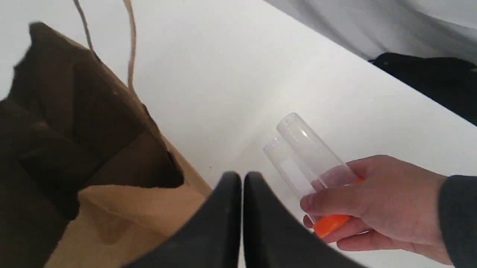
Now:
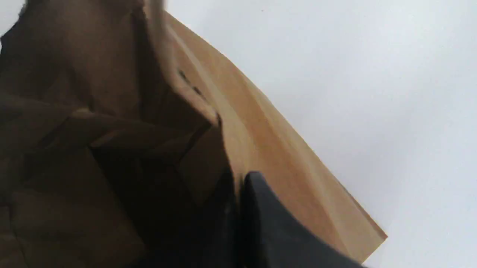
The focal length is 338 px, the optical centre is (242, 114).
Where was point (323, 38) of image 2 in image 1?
[250, 83]
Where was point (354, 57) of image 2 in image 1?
[269, 100]
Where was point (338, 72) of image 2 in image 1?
[257, 107]
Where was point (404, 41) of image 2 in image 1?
[301, 97]
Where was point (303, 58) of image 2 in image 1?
[235, 93]
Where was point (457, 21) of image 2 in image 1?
[333, 91]
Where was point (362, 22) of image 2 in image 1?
[278, 78]
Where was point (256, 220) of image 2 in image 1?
on the gripper
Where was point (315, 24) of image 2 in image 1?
[247, 73]
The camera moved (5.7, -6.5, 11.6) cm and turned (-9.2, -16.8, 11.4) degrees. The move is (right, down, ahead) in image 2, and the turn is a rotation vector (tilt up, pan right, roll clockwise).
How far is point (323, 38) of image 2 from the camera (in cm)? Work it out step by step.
In image 1: (250, 83)
Lens distortion: small
Without the rotation = (250, 83) rotated by (9.2, 16.8, -11.4) degrees = (341, 12)
Shift in y = 12 - 38 = -26 px
Pixels from centre = 12 - 114 = -102 px
Depth = (focal length * move down - pixels from centre * move ahead) / shift = (338 * (-6.5) - (-102) * 11.6) / (-26) = (-2197 - (-1183.2)) / (-26) = -1013.8 / (-26) = 39.0 cm
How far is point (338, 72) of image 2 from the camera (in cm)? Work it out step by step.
In image 1: (257, 107)
Lens distortion: small
Without the rotation = (257, 107) rotated by (9.2, 16.8, -11.4) degrees = (354, 36)
Shift in y = 36 - 72 = -36 px
Pixels from centre = 36 - 114 = -78 px
Depth = (focal length * move down - pixels from centre * move ahead) / shift = (338 * (-6.5) - (-78) * 11.6) / (-36) = (-2197 - (-904.8)) / (-36) = -1292.2 / (-36) = 35.9 cm
